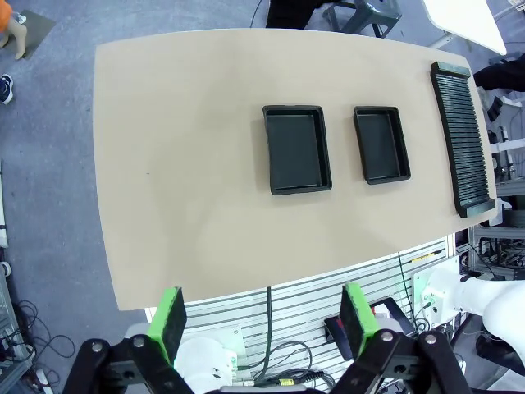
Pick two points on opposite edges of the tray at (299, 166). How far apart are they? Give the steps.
Real size ≈ 12.8 cm
Opposite edges: (269, 150), (326, 145)
Size in pixels = √((326 − 269)² + (150 − 145)²) = 57 px
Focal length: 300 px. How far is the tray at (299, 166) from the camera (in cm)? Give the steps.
Distance from the camera = focal length × real size / size in pixels = 300 × 12.8 / 57 = 67.4 cm
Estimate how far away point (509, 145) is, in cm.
129.5
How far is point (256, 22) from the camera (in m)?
1.54
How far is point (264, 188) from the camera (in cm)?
62.6
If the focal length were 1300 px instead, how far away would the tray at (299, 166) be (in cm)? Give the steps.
Distance from the camera = focal length × real size / size in pixels = 1300 × 12.8 / 57 = 291.9 cm
